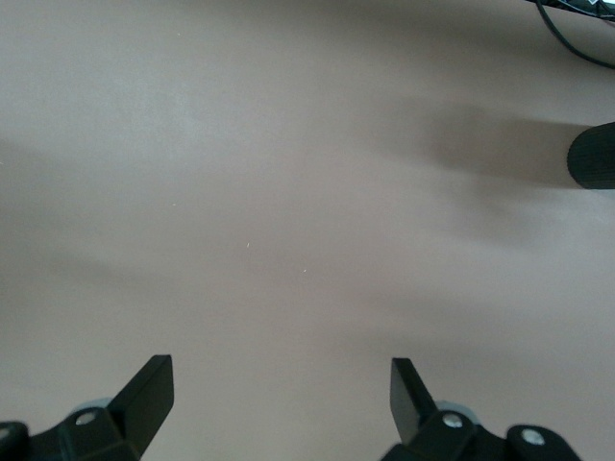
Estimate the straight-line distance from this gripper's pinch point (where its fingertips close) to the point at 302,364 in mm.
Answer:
469

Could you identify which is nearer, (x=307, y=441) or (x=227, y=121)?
(x=227, y=121)

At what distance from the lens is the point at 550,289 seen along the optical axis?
0.587 meters

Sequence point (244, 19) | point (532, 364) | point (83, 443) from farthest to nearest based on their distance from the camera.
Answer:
point (532, 364) → point (244, 19) → point (83, 443)

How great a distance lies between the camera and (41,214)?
584mm

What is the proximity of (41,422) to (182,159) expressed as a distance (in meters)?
0.505

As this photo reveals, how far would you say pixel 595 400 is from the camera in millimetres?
607

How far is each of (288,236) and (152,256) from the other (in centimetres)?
22.0

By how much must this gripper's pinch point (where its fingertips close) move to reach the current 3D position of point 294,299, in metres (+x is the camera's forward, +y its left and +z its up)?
(0.430, 0.014, -0.047)

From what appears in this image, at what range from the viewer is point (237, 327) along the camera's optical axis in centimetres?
60.1

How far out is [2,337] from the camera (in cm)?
60.7

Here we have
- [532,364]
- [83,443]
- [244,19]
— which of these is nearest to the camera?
[83,443]

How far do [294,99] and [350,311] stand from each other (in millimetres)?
341

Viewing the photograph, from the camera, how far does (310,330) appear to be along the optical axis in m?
0.600

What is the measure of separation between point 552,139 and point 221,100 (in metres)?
0.506

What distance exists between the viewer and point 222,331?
1.974 ft

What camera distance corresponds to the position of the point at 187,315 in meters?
0.600

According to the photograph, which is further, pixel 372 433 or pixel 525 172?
pixel 372 433

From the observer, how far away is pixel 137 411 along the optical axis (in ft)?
0.392

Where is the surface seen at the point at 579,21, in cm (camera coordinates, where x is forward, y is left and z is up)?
(54.2, -39.6, 30.9)

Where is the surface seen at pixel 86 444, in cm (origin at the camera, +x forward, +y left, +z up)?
(9.7, 5.9, -5.6)

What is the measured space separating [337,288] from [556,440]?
0.498m

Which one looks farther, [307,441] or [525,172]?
[307,441]

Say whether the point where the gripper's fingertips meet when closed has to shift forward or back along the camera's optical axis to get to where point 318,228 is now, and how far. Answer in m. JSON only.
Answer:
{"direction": "forward", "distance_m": 0.417}

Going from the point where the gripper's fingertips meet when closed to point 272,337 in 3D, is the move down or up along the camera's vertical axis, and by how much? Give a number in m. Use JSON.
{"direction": "down", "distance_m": 0.111}

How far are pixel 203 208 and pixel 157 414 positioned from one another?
0.470m

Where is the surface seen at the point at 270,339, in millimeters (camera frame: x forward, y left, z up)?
(602, 64, -174)
